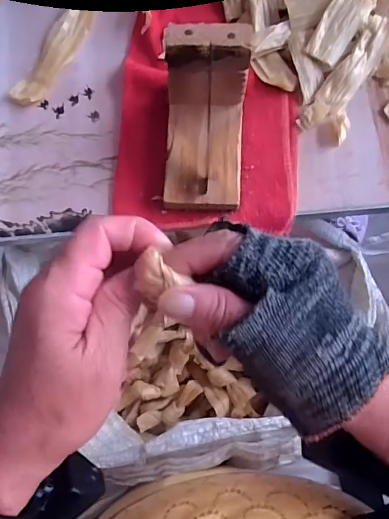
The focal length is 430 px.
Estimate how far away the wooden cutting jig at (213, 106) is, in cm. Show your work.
Endpoints: (207, 23), (207, 210)
Actual span ≈ 13.8 cm
Span in the image = 210 − 23 = 187 px
Distance from the camera = focal length × actual span ÷ span in the image = 430 × 13.8 ÷ 187 = 31.7 cm
